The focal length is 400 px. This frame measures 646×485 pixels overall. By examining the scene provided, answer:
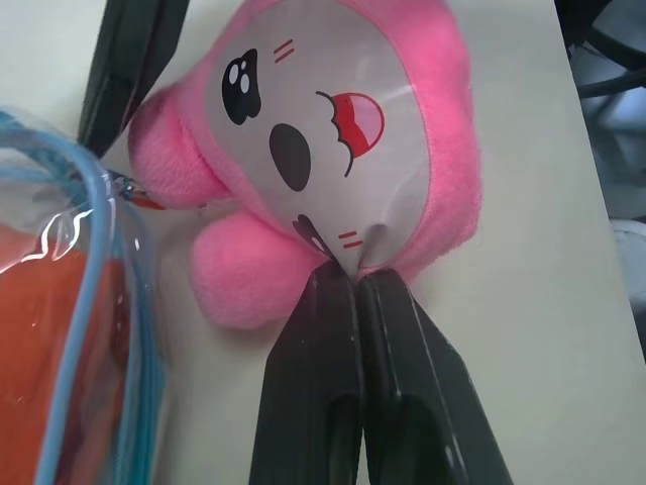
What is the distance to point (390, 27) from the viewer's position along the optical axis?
0.293ft

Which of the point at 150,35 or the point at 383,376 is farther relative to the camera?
the point at 150,35

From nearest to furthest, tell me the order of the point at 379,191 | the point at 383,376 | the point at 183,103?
the point at 383,376 → the point at 379,191 → the point at 183,103

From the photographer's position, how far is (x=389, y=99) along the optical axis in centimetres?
8.6

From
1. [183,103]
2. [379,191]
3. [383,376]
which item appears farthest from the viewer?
[183,103]

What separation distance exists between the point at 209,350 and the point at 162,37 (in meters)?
0.096

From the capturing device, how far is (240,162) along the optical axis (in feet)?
0.358

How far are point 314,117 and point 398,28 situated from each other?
28 mm

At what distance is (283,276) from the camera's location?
108 mm

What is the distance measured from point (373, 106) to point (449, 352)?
2.09 inches

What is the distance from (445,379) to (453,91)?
0.063 m

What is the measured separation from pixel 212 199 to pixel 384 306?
7.8 cm

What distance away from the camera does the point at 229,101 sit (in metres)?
0.109

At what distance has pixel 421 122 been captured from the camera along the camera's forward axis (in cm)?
8.4

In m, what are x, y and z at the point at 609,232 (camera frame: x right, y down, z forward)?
(0.132, -0.005, 0.181)

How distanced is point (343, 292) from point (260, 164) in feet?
0.155

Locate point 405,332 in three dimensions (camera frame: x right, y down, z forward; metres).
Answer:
(0.014, 0.015, 0.067)

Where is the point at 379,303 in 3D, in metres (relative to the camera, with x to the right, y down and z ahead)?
(0.010, 0.011, 0.072)

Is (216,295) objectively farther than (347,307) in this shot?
Yes

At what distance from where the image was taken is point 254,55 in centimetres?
10.5

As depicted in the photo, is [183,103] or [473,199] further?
[183,103]

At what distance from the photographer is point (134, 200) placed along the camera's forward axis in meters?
0.143

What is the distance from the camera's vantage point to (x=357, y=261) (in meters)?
0.086
